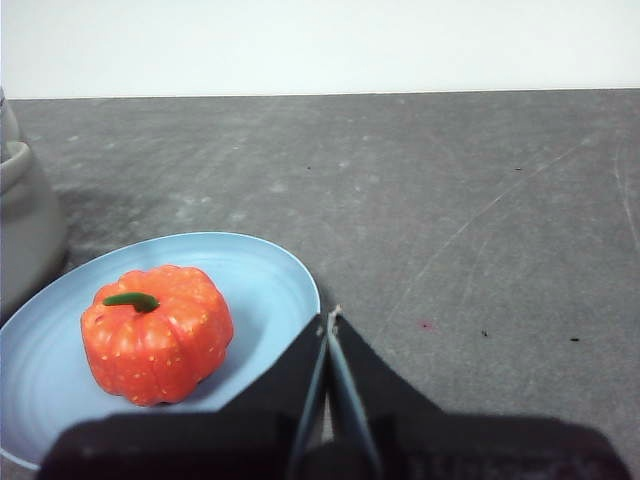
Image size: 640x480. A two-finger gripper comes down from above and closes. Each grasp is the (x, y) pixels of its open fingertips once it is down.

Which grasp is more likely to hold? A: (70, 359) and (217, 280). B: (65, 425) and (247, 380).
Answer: A

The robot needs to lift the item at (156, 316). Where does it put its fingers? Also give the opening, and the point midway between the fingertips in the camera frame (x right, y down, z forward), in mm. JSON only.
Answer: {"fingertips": [[74, 359], [234, 295]], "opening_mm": 90, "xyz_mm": [-96, 50, 258]}

